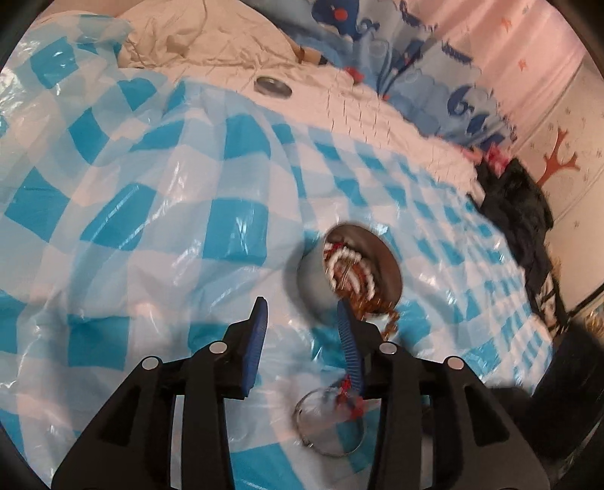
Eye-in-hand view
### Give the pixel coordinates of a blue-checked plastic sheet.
(150, 226)

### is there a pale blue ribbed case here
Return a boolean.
False

